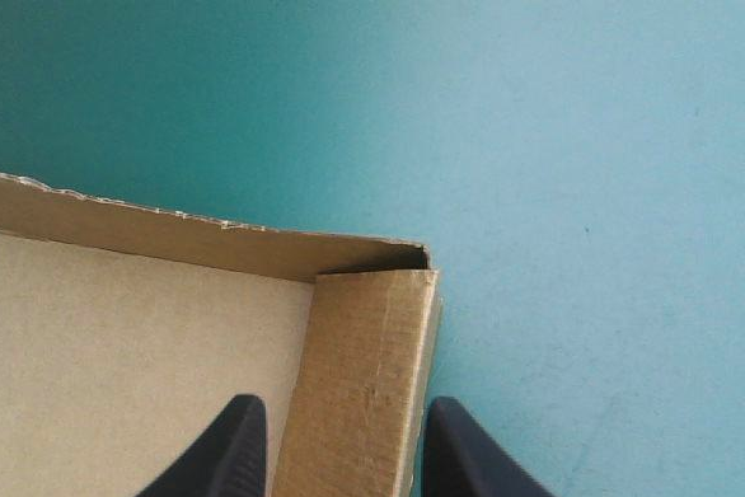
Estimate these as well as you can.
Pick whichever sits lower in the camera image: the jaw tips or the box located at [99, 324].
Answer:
the jaw tips
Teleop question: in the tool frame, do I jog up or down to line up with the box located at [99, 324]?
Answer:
down
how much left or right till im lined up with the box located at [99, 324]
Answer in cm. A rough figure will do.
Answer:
13 centimetres to the left
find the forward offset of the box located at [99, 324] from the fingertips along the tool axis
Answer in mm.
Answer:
203 millimetres
